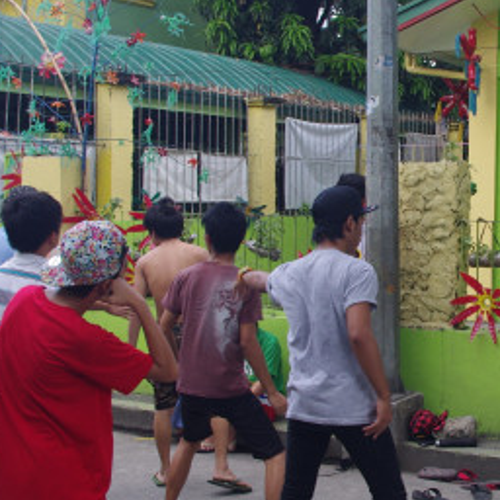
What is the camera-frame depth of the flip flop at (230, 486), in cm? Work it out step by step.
Opposite edges: (209, 484), (251, 487)
Real size across the view ≈ 25.1 cm
Size in the image = sqrt((251 - 209)^2 + (487 - 484)^2) = 42 px
Focal length ≈ 1040 px
Distance from the camera = focal length * real size / size in the image = 1040 * 25.1 / 42 = 621.5 cm
